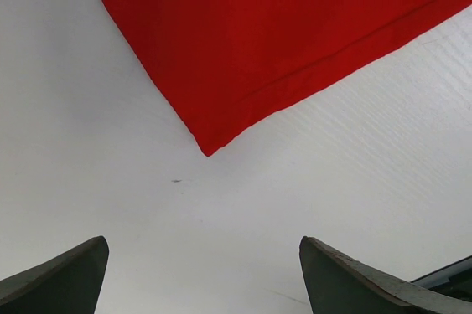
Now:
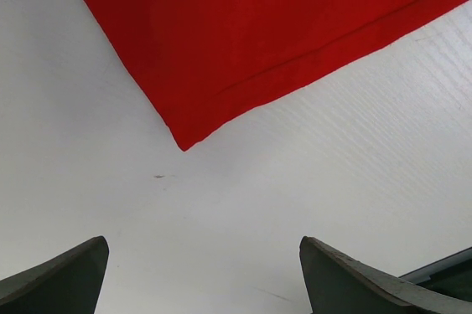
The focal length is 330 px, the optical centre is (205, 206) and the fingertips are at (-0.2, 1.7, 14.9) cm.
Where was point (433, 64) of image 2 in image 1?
[440, 66]
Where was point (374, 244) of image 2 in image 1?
[388, 246]
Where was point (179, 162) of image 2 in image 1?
[196, 166]
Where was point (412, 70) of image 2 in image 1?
[420, 72]
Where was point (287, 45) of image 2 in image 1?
[302, 52]
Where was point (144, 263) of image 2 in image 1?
[161, 267]
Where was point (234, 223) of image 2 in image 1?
[248, 226]
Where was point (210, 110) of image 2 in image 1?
[231, 117]
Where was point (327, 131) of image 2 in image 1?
[338, 133]
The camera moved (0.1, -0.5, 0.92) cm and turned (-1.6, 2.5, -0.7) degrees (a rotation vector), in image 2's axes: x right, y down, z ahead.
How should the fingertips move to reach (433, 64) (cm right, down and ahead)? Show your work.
Same point in image 1: (440, 66)
Lens distortion: small
Without the rotation = (440, 66) rotated by (1.6, -2.5, 0.7) degrees = (423, 62)
Shift in x = 423 - 433 = -10 px
Pixels from centre = 423 - 205 = 218 px
Depth = (focal length * move right - pixels from centre * move ahead) / shift = (330 * 0.1 - 218 * 0.92) / (-10) = (33 - 200.56) / (-10) = -167.56 / (-10) = 16.8 cm
Right of the camera ~ 11.8 cm
Down from the camera ~ -7.3 cm
Offset = (right, down, depth) - fingertips = (11.8, -7.3, 16.8) - (-0.2, 1.7, 14.9) = (12.0, -9.0, 1.9) cm
Between the fingers? no
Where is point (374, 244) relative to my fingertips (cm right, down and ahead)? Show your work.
Same point in image 1: (388, 246)
Lens distortion: small
Without the rotation = (388, 246) rotated by (1.6, -2.5, 0.7) degrees = (369, 238)
Shift in y = 238 - 244 = -6 px, too small to triangulate
Depth ~ 29.8 cm
Right of the camera = (x - centre x) * depth / focal length = (374 - 205) * 29.8 / 330 = 15.3 cm
Down from the camera = (y - centre y) * depth / focal length = (244 - 206) * 29.8 / 330 = 3.4 cm
Offset = (right, down, depth) - fingertips = (15.3, 3.4, 29.8) - (-0.2, 1.7, 14.9) = (15.5, 1.7, 14.9) cm
Between the fingers? no
